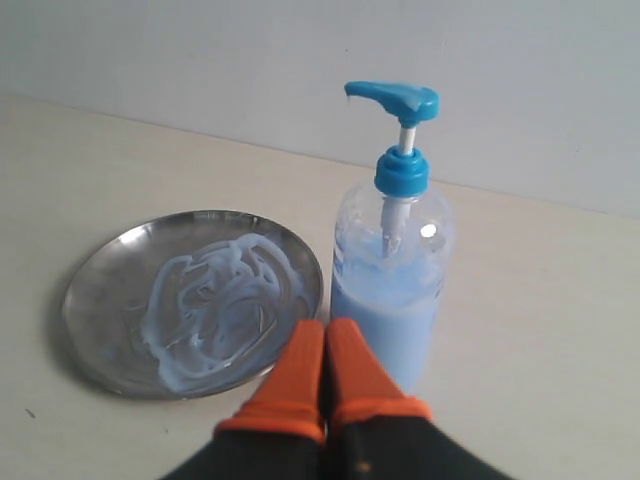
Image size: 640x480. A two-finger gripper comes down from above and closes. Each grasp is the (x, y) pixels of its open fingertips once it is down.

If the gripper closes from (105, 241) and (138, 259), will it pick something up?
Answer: Yes

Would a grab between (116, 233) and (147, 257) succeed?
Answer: Yes

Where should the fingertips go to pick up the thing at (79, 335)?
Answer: [[122, 228], [166, 248]]

